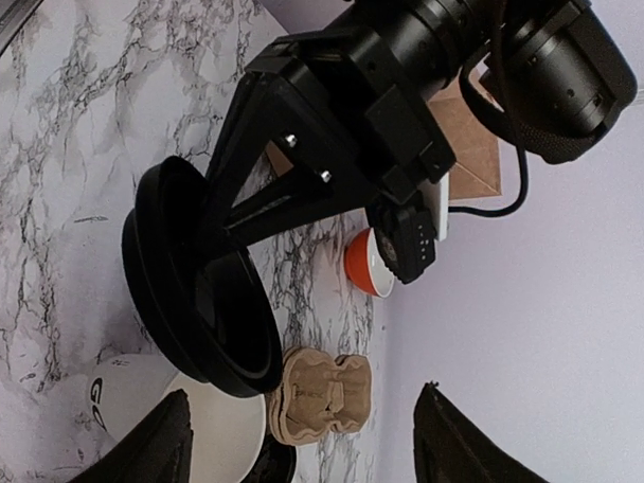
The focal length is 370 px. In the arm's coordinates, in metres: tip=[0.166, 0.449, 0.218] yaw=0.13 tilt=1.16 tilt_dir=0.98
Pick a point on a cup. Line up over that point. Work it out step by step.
Cup: pixel (368, 271)
Spot straight below the gripper: (50, 353)
Error right in the image ~ 0.401 m
Error up in the image ~ 0.114 m
Image right, in the arm's axes = (cos(yaw), sin(yaw)) = (cos(0.13), sin(0.13)) = (0.992, 0.130)
Image up, in the arm's axes = (-sin(yaw), cos(yaw)) = (-0.130, 0.992)
Move = error right * image right + error up * image up = 0.401 * (0.992, 0.130) + 0.114 * (-0.130, 0.992) = (0.383, 0.165) m
Target = tip + move = (0.166, 0.449) + (0.383, 0.165) = (0.549, 0.614) m
Distance to move = sqrt(0.383**2 + 0.165**2) = 0.417 m
Lined up before moving (within 0.02 m)? 0.417 >= 0.02, so no
